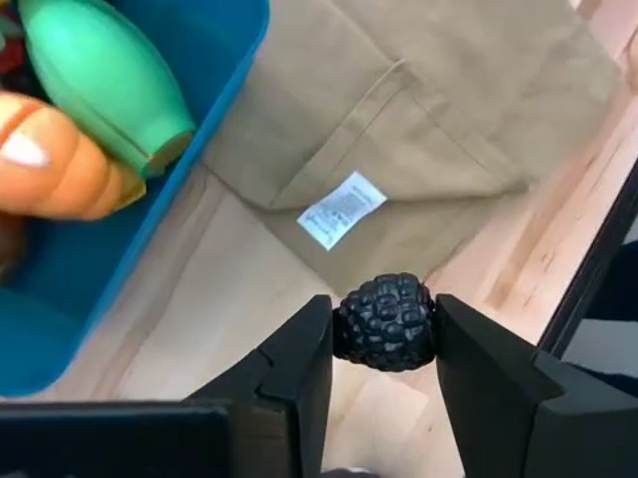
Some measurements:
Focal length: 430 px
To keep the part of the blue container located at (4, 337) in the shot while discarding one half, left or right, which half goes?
right
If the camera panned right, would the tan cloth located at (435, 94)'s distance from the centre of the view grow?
no
